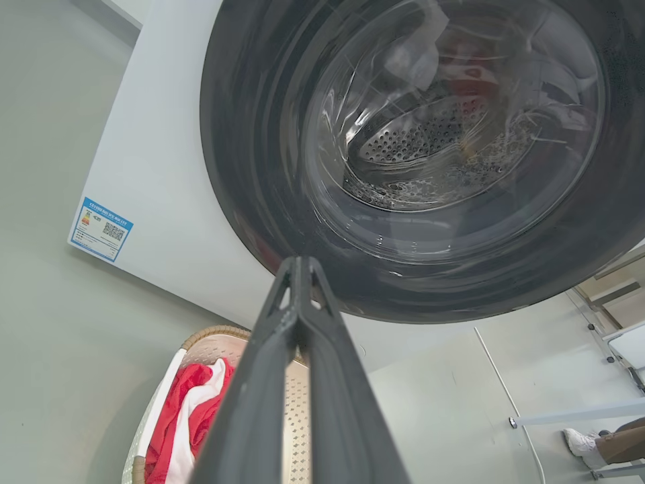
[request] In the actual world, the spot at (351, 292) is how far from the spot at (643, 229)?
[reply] 334 mm
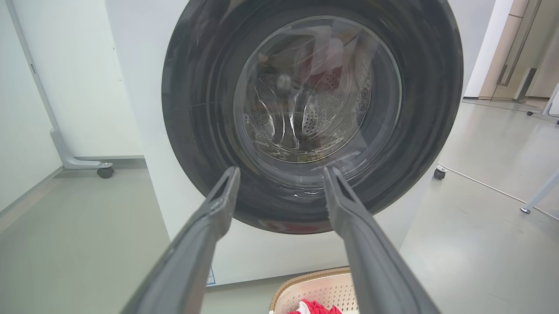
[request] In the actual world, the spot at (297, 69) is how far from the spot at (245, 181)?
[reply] 216 mm
